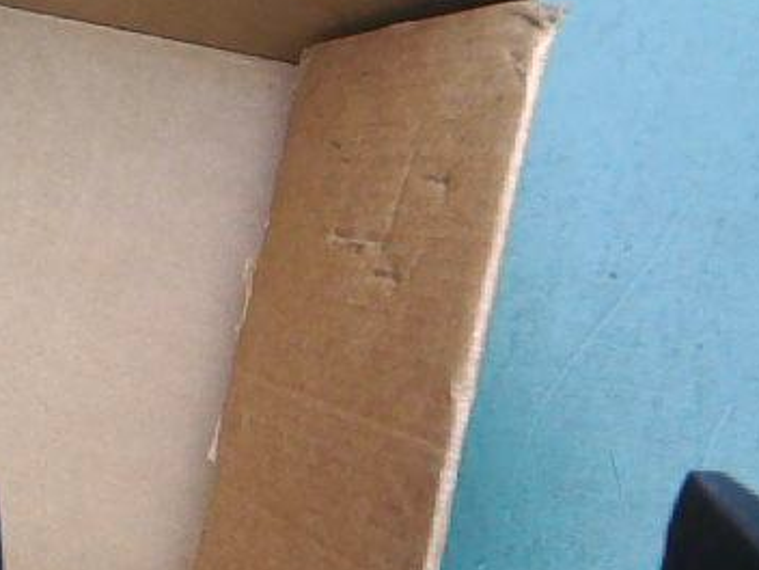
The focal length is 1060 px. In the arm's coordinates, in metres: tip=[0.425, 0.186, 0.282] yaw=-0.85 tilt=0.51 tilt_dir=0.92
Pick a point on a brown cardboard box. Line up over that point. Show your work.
Brown cardboard box: at (33, 100)
Where the gripper would land: (376, 485)
Error right in the picture: about -0.110 m
Error up in the picture: about 0.106 m
Picture right, in the arm's axes = (cos(yaw), sin(yaw)) = (cos(-0.85), sin(-0.85)) = (0.660, -0.751)
Picture up, in the arm's axes = (-sin(yaw), cos(yaw)) = (0.751, 0.660)
Move = error right * picture right + error up * picture up = -0.110 * (0.660, -0.751) + 0.106 * (0.751, 0.660) = (0.007, 0.153) m
New position = tip + move = (0.425, 0.186) + (0.007, 0.153) = (0.432, 0.339) m
Length of the move = sqrt(0.007^2 + 0.153^2) = 0.153 m
Lined up already (within 0.02 m)? 0.153 >= 0.02, so no
